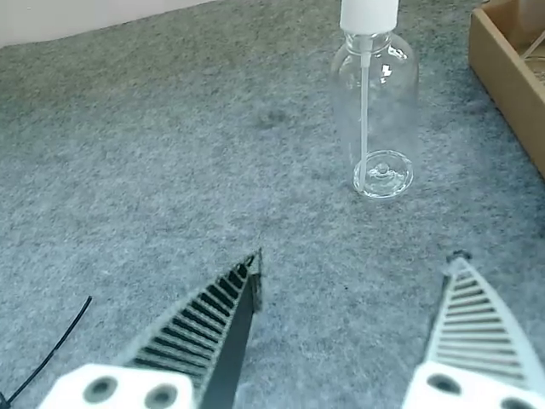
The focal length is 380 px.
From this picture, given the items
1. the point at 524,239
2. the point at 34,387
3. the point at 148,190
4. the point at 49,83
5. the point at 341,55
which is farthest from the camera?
the point at 49,83

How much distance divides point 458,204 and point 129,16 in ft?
1.412

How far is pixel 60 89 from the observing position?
416 mm

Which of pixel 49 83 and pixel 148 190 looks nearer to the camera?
pixel 148 190

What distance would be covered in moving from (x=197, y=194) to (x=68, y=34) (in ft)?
1.170

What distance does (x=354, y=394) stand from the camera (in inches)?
7.16

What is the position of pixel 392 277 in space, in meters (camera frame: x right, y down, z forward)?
(0.064, 0.039, 0.207)

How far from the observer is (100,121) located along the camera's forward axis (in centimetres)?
36.3

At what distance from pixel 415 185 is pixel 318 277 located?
0.082 m

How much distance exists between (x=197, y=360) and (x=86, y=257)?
0.220 meters

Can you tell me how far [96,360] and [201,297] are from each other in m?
0.165

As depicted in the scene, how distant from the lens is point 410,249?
0.697ft

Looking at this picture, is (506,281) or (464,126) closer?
(506,281)

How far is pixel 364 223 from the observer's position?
9.00 inches

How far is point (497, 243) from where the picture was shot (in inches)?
7.92

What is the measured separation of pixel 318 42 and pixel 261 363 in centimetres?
26.6

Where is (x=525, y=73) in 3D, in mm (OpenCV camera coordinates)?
(136, -70, 207)

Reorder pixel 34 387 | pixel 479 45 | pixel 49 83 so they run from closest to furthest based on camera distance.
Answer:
pixel 34 387 < pixel 479 45 < pixel 49 83

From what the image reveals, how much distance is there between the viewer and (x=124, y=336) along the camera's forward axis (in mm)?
233

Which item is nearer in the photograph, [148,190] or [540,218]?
[540,218]

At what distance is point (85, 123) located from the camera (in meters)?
0.368

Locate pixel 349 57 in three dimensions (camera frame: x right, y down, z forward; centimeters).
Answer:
(3.4, -6.5, 17.0)

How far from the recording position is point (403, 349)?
187 mm
